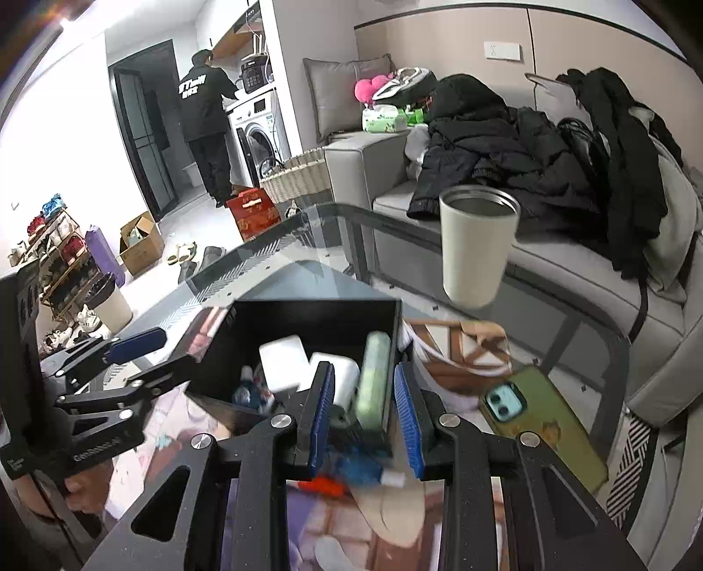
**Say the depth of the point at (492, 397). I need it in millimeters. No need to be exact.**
About 209 millimetres

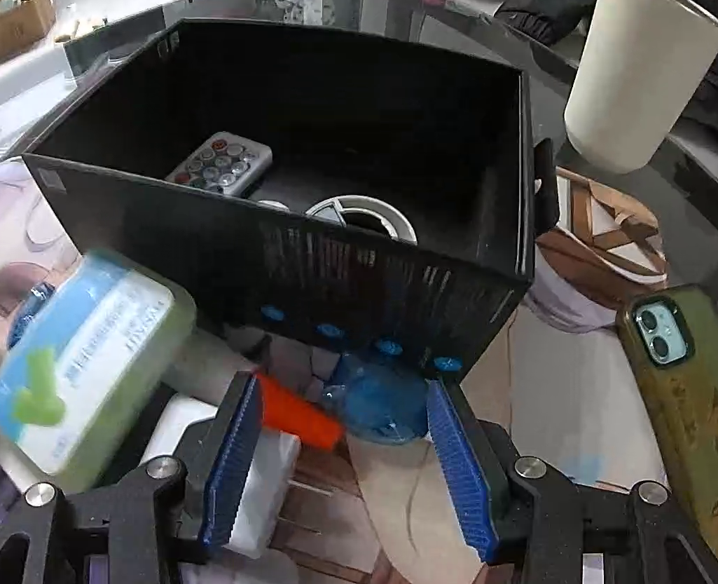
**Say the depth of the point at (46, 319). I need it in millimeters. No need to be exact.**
About 118 millimetres

